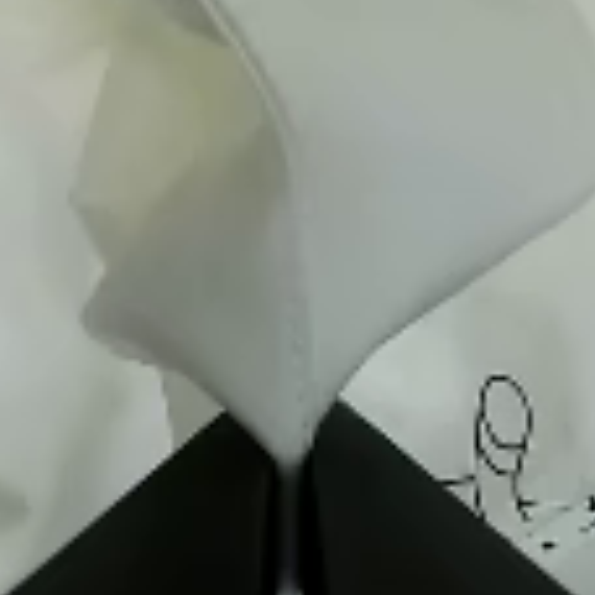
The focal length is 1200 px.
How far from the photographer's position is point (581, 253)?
30.1cm

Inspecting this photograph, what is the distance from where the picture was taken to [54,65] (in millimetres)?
321

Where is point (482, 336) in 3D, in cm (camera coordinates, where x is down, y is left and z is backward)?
(1.0, -4.7, -30.1)

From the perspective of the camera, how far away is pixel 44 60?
1.053 feet

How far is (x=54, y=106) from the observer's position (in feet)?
1.069

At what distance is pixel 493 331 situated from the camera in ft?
0.989

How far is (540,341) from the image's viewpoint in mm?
305

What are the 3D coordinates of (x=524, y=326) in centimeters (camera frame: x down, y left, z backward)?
(0.7, -5.7, -30.2)

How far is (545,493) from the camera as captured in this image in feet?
1.050

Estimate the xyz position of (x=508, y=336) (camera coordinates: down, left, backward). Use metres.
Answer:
(0.010, -0.053, -0.303)

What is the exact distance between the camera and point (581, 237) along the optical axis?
30.0 cm

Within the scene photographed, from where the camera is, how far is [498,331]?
0.990 feet
